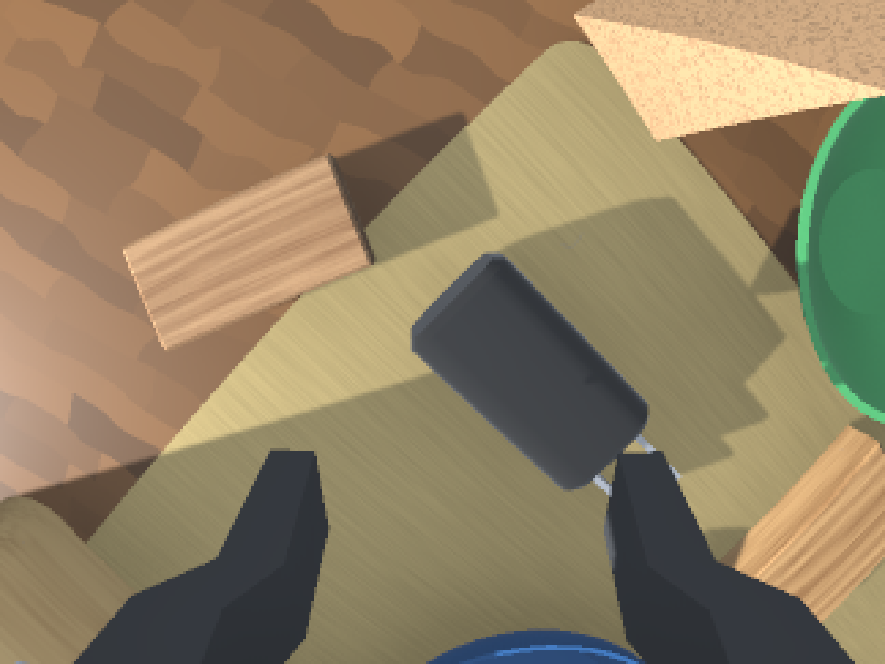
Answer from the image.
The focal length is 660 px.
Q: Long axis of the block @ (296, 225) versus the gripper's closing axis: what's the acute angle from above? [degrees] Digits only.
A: 22
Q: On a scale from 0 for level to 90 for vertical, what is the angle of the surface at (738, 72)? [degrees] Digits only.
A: 90
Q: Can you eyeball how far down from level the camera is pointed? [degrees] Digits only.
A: 78
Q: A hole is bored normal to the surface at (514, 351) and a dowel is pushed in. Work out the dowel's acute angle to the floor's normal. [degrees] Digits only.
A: 0
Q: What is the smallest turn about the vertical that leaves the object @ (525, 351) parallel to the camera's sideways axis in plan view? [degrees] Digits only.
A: 45
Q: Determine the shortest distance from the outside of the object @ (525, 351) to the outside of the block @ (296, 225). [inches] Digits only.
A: 0.6
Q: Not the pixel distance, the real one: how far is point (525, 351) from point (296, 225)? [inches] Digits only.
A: 2.0
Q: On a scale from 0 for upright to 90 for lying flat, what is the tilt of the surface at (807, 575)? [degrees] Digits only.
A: 90
